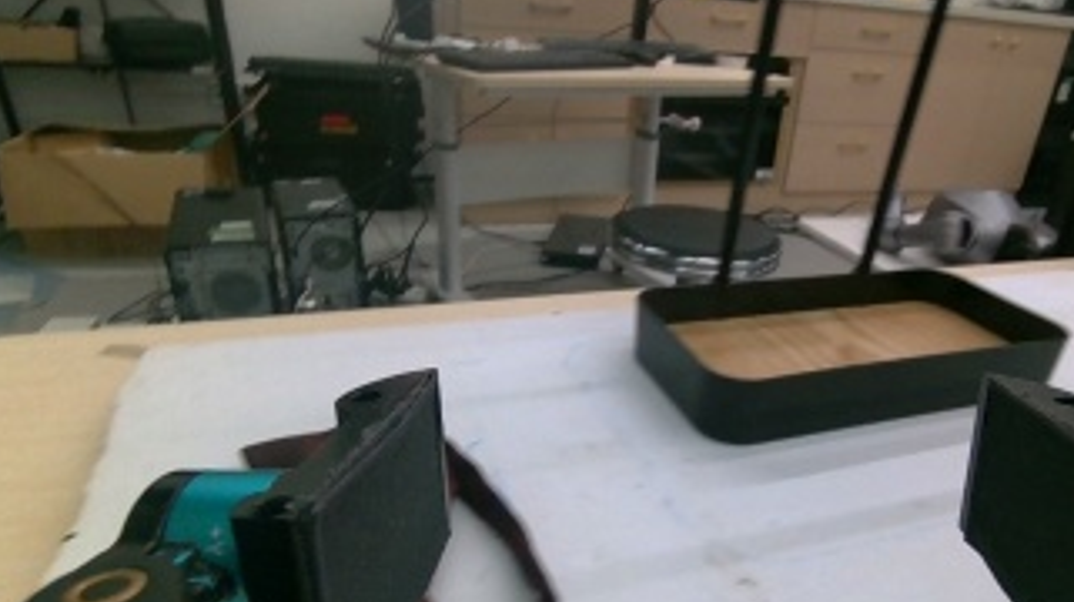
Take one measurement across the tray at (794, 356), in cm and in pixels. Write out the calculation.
Actual span ≈ 19.7 cm
Edges: (648, 370), (1065, 340)
Span in pixels = sqrt((1065 - 648)^2 + (370 - 340)^2) = 418 px
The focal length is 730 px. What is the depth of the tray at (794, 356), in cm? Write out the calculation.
Distance from the camera = focal length * actual span / span in pixels = 730 * 19.7 / 418 = 34.4 cm
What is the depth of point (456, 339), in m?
0.360
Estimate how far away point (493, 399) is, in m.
0.312
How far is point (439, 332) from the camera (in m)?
0.366
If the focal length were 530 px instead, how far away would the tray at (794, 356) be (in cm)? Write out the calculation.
Distance from the camera = focal length * actual span / span in pixels = 530 * 19.7 / 418 = 25.0 cm
